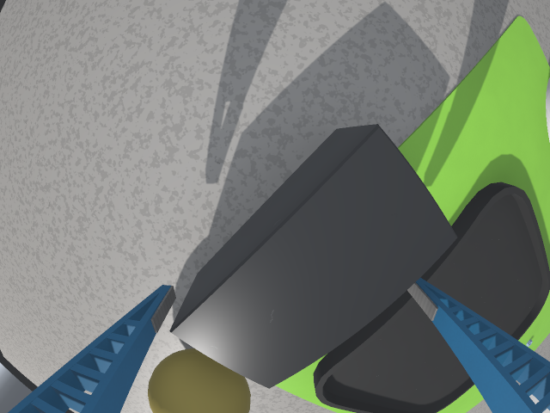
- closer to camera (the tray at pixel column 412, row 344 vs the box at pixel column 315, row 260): box
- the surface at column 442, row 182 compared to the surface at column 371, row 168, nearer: surface at column 371, row 168
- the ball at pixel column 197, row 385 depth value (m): 0.10
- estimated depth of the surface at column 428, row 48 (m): 0.10
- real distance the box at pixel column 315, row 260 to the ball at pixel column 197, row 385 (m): 0.10
